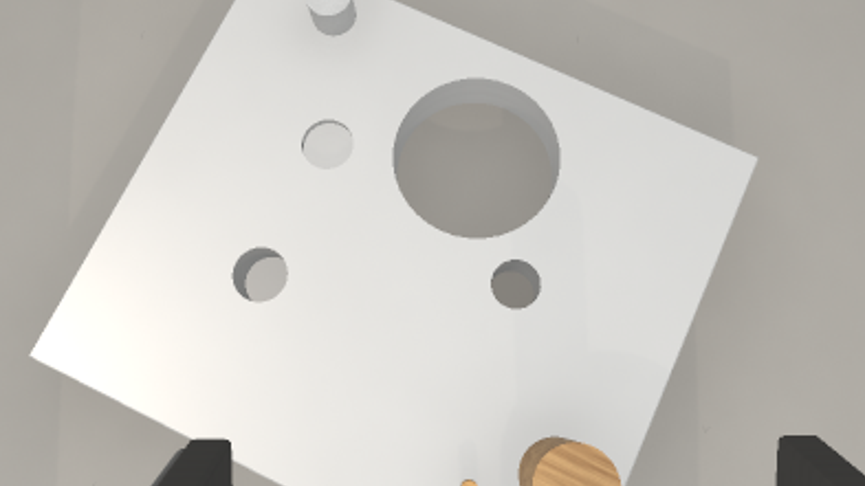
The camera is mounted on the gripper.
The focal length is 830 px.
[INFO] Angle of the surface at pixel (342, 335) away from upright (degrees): 90°
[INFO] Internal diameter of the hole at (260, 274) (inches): 0.7 inches
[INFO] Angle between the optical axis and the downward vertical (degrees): 11°
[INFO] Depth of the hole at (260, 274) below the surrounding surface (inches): 0.7 inches
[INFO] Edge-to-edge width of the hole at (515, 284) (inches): 0.6 inches
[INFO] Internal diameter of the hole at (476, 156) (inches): 2.1 inches
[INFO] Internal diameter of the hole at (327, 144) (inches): 0.7 inches
